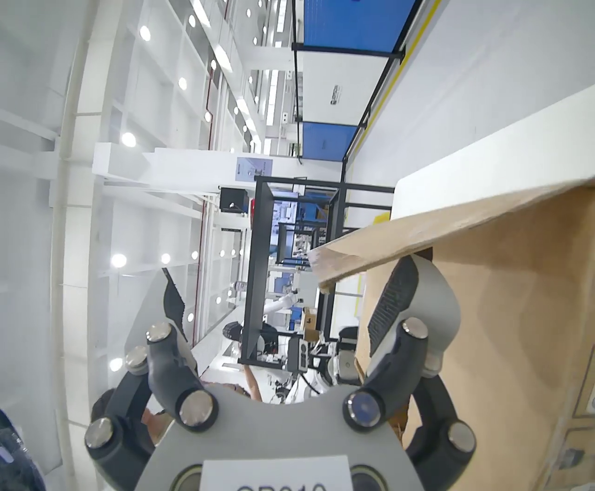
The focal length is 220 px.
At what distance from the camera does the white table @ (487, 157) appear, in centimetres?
33.3 cm

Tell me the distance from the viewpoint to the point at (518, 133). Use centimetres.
27.7 cm

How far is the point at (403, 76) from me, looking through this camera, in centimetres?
214.8 cm

